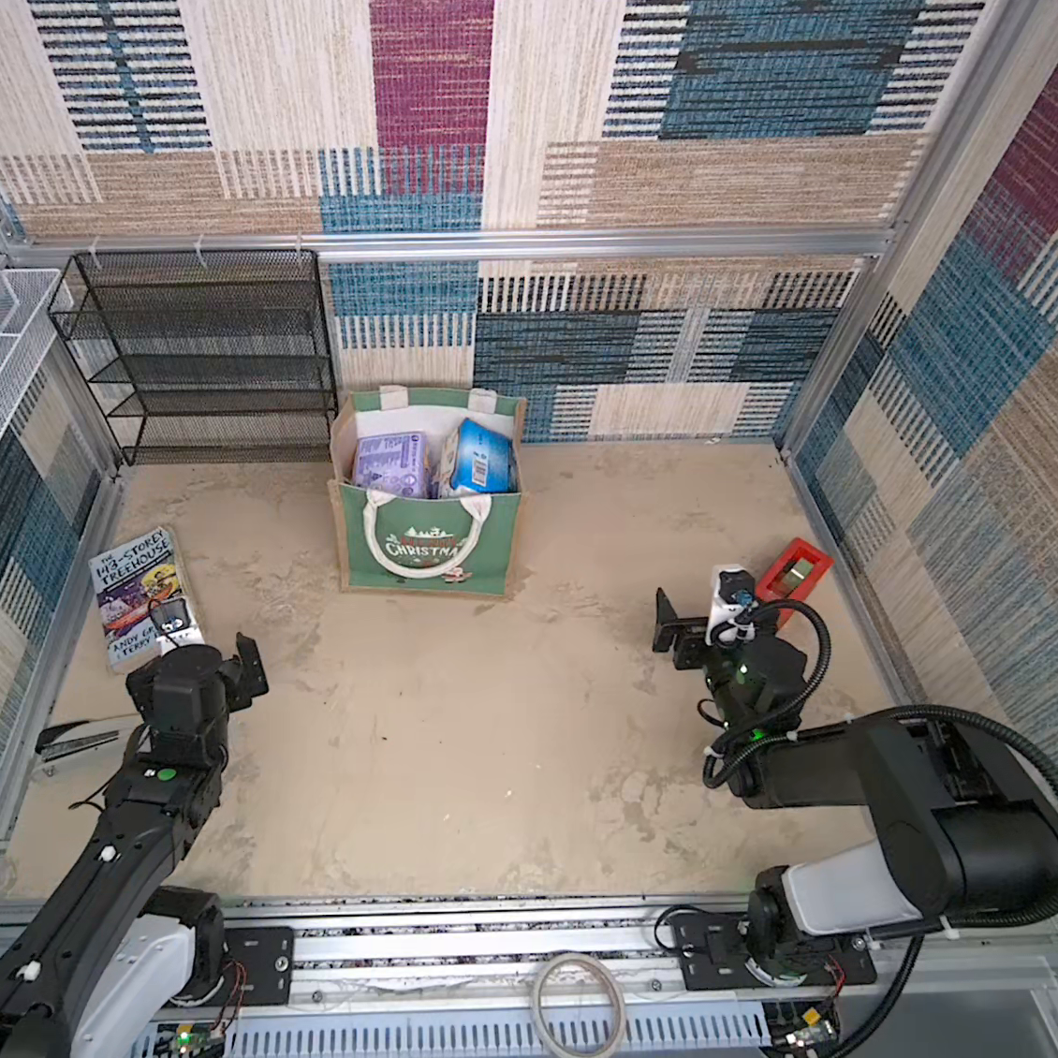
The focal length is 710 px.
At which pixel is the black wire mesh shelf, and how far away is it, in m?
(192, 354), 1.118 m
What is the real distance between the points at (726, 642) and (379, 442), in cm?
51.6
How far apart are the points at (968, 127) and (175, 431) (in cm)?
117.2
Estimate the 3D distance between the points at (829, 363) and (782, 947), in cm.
83.4
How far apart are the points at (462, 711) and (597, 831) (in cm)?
21.6
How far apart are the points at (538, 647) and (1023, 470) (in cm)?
58.9
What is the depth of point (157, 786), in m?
0.607
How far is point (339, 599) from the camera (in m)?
1.034
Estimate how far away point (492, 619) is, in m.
1.038
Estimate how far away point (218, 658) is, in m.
0.666
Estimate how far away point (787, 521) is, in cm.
113.6
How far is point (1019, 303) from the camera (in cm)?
77.9
